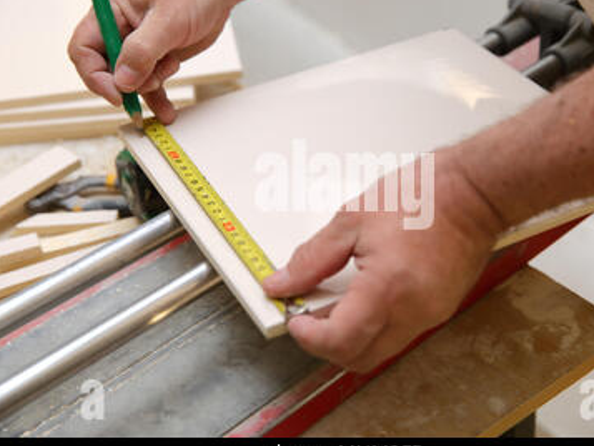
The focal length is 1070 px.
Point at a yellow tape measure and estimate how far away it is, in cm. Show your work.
Location: (217, 210)
Opposite edges: (147, 120), (295, 312)
Apparent size = sqrt((295 - 147)**2 + (312 - 120)**2) = 242 px
Actual size ~ 17.8 cm
Depth = focal length * actual size / apparent size = 1070 * 17.8 / 242 = 78.7 cm
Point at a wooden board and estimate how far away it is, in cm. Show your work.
Location: (336, 128)
Opposite edges: (177, 212), (496, 59)
Apparent size = sqrt((496 - 177)**2 + (212 - 59)**2) = 354 px
Actual size ~ 28.4 cm
Depth = focal length * actual size / apparent size = 1070 * 28.4 / 354 = 85.8 cm
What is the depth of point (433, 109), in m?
0.864
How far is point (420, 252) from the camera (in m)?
0.690
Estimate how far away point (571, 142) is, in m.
0.681
